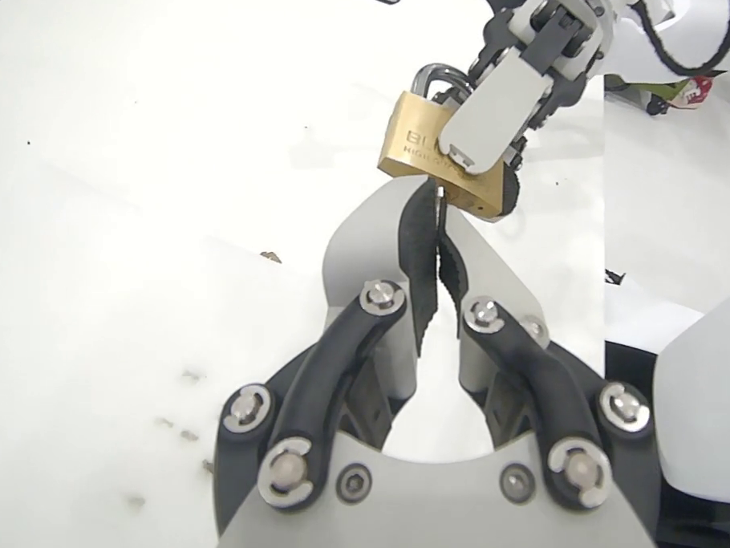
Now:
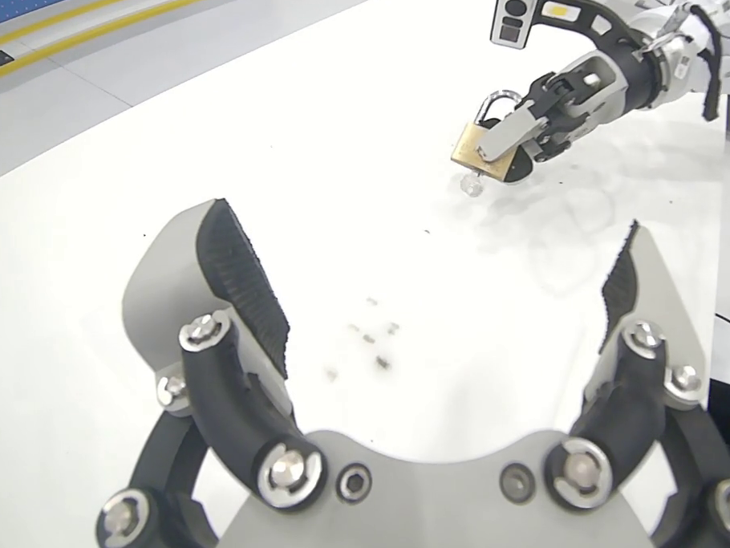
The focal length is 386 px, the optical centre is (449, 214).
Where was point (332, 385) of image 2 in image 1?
[140, 514]
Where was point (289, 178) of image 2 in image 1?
[56, 191]
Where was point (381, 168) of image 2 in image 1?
[202, 163]
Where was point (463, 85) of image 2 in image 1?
[318, 42]
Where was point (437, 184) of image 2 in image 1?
[285, 182]
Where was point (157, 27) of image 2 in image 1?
out of view
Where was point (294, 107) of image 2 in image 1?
[67, 76]
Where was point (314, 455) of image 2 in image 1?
on the gripper
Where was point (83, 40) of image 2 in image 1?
out of view
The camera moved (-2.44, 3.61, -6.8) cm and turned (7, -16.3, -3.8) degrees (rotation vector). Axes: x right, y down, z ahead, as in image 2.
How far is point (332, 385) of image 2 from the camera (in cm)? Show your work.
In image 1: (140, 514)
Lens distortion: too large to triangulate
Depth ≈ 23.8 cm
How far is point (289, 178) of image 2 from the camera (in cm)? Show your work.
In image 1: (56, 191)
Lens distortion: too large to triangulate
Depth ≈ 35.2 cm
